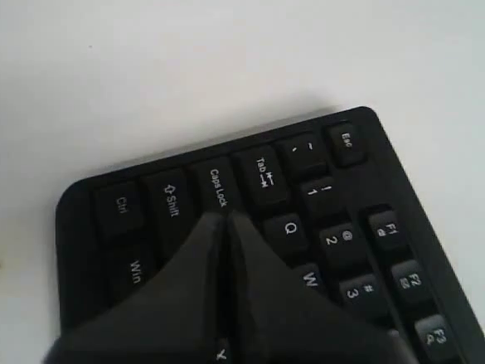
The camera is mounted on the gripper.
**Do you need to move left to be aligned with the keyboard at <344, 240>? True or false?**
false

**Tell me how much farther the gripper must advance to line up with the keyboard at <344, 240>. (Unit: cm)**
3.1 cm

